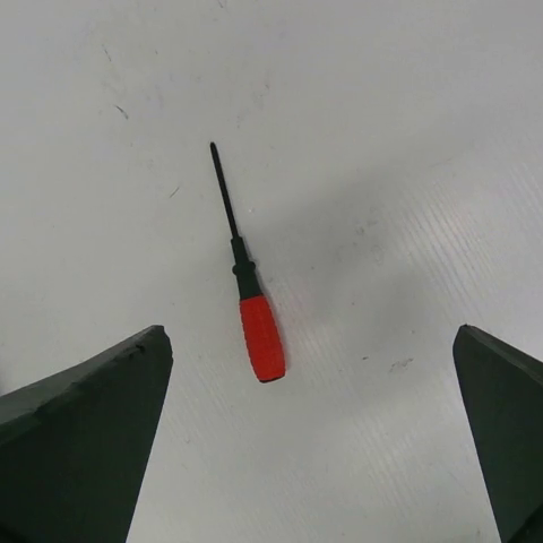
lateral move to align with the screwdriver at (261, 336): left 3.5 centimeters
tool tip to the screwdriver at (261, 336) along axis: 9.2 centimeters
